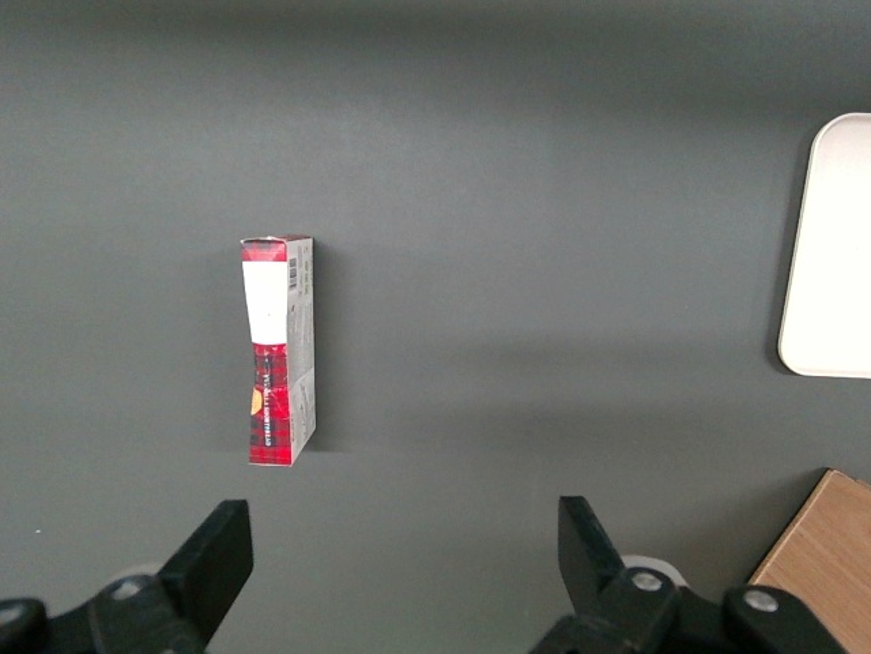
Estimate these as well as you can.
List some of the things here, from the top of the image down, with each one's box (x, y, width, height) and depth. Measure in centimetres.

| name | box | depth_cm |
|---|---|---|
| white tray | [780, 113, 91, 264] | 54.4 |
| red white box | [241, 234, 75, 232] | 43.5 |
| brown wooden box | [750, 470, 121, 184] | 54.6 |

